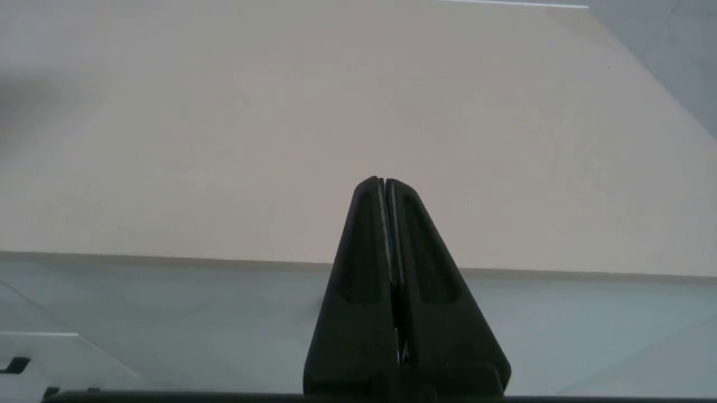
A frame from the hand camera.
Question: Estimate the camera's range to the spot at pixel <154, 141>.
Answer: It's 37.6 cm away.

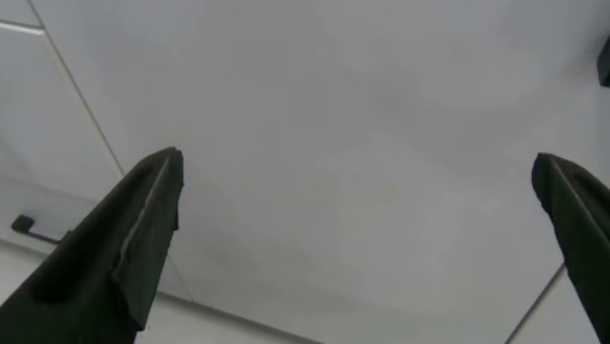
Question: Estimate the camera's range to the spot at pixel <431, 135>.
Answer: It's 29.7 cm away.

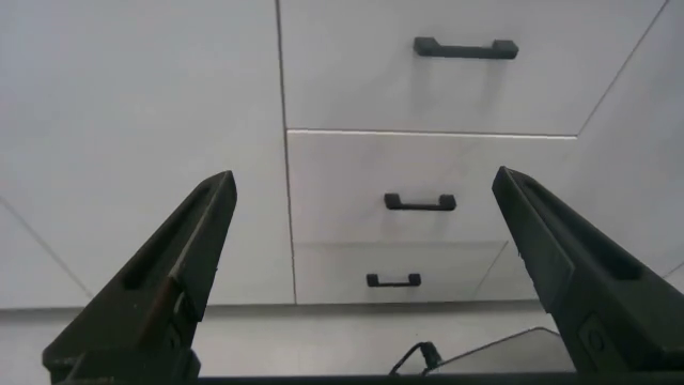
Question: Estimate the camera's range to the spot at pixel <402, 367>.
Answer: It's 71.3 cm away.

